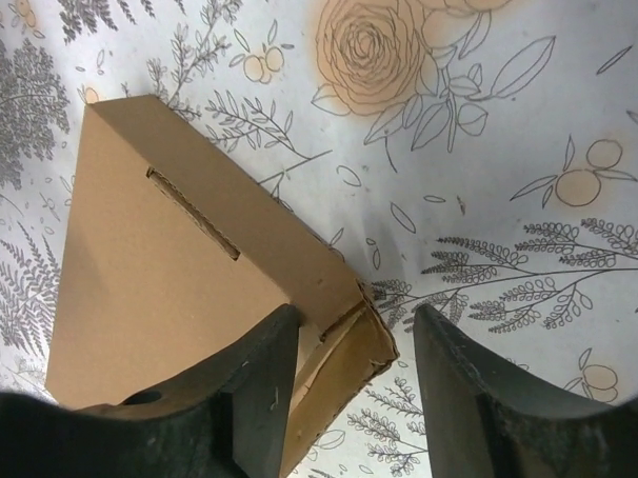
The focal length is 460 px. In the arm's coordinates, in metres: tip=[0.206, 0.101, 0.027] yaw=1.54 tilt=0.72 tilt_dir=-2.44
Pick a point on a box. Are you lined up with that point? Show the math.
Box: at (160, 305)
Going straight down, the gripper lands at: (389, 287)
Error right in the picture ≈ -0.088 m
Error up in the picture ≈ -0.015 m
Picture right, in the arm's axes = (cos(yaw), sin(yaw)) = (cos(1.54), sin(1.54)) = (0.031, 1.000)
Picture up, in the arm's axes = (-sin(yaw), cos(yaw)) = (-1.000, 0.031)
Move = error right · picture right + error up · picture up = -0.088 · (0.031, 1.000) + (-0.015) · (-1.000, 0.031) = (0.012, -0.088) m
Goal = tip + move = (0.206, 0.101) + (0.012, -0.088) = (0.218, 0.013) m
Length of the move = √(0.012² + (-0.088)²) = 0.089 m
Lined up (within 0.02 m)? 0.089 ≥ 0.02, so no
